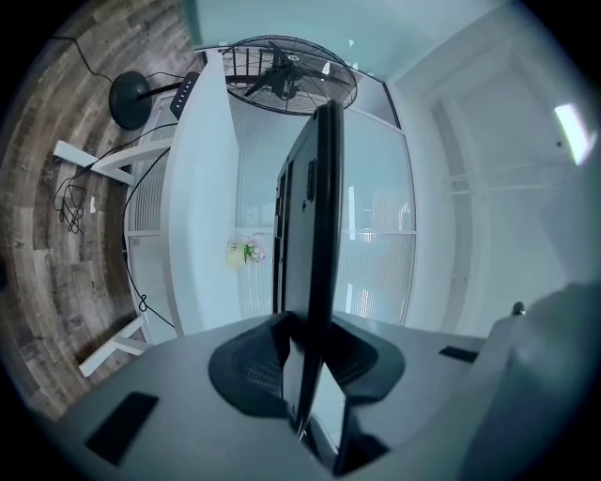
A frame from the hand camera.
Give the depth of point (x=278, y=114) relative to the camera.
about 0.783 m
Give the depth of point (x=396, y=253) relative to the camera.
about 1.108 m
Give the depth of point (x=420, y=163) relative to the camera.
about 1.158 m
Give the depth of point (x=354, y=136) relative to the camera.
about 0.949 m
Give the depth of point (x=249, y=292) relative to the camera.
about 0.793 m
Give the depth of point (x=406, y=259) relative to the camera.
about 1.150 m
